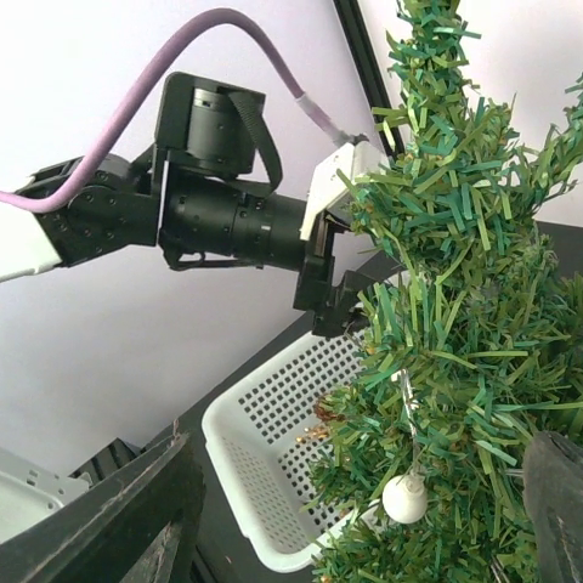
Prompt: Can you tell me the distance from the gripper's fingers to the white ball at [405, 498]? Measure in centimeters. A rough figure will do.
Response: 7cm

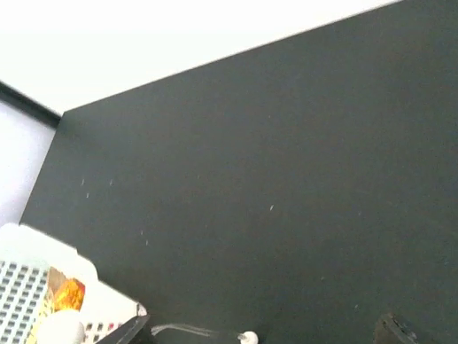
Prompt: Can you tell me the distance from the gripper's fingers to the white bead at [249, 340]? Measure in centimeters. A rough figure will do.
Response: 23cm

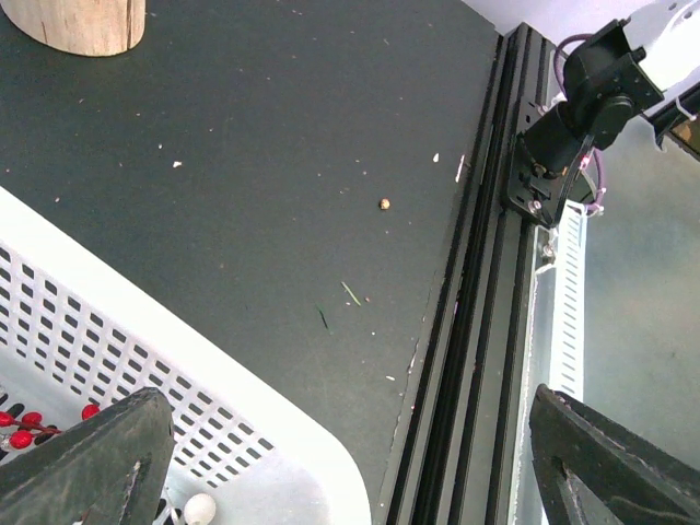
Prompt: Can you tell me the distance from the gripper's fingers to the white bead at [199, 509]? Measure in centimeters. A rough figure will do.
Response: 17cm

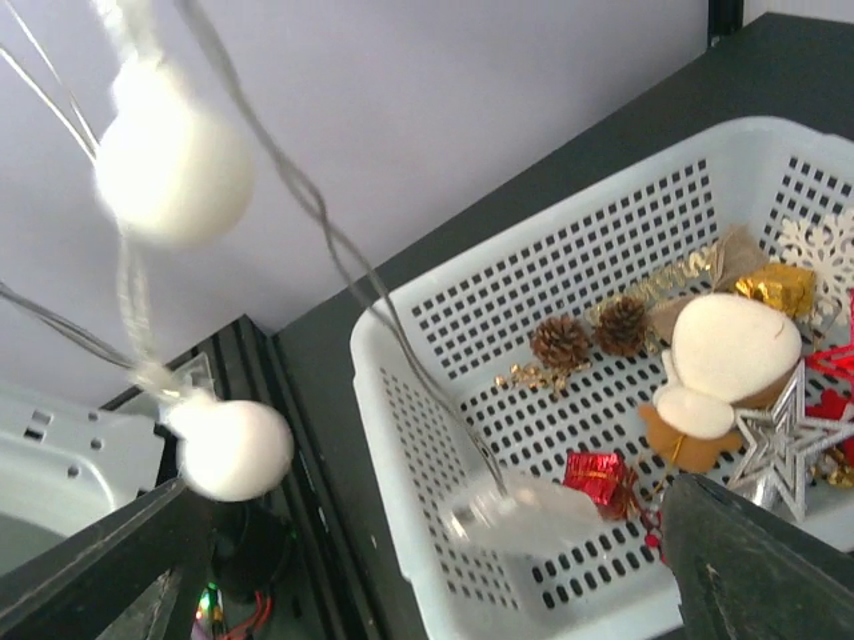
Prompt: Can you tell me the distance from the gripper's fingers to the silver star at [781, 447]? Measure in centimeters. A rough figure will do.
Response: 28cm

